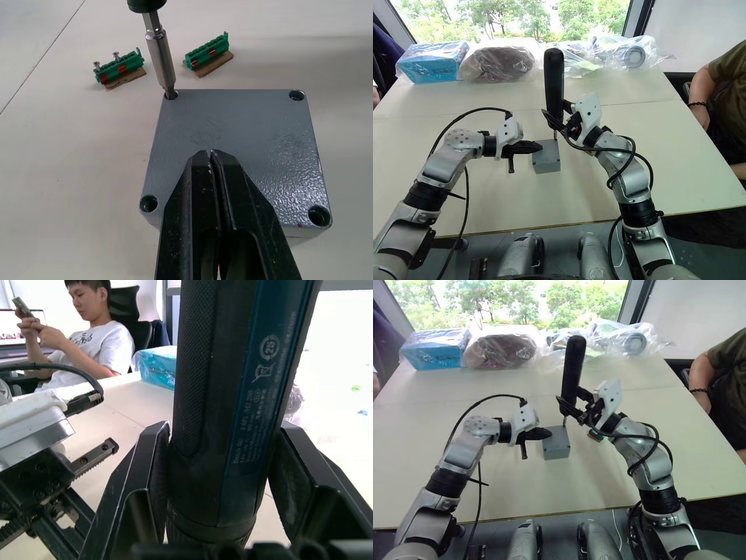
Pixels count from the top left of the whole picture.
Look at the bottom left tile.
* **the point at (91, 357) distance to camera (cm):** 99.2
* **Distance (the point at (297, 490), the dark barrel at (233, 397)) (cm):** 3.2
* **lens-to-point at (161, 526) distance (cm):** 7.3
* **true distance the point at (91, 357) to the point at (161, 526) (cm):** 104.9
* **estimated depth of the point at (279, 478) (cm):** 7.5
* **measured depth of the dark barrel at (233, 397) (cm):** 6.0
